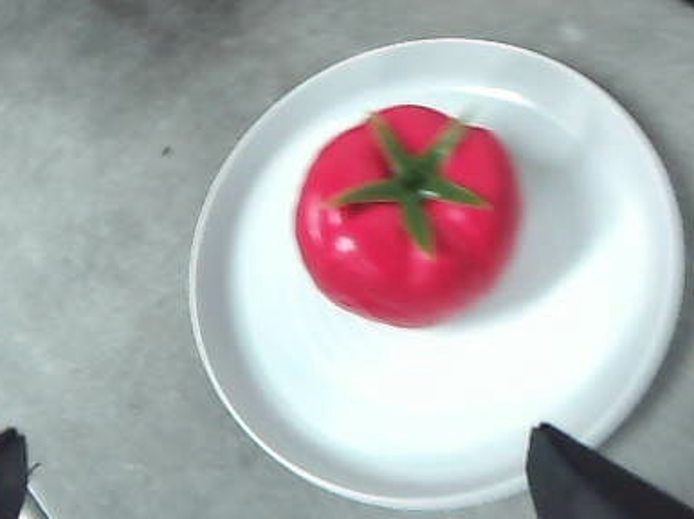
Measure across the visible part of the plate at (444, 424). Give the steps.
Real size ≈ 18.4 cm
Opposite edges: (221, 397), (651, 147)
Size in the image = √((651 - 221)² + (397 - 147)²) = 497 px
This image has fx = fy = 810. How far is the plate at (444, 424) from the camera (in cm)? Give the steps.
Distance = focal length · real size / size in the image = 810 · 18.4 / 497 = 30.0 cm
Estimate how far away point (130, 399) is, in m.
0.355
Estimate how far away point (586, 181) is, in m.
0.307
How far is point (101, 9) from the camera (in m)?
0.438
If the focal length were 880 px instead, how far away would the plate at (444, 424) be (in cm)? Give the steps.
Distance = focal length · real size / size in the image = 880 · 18.4 / 497 = 32.6 cm
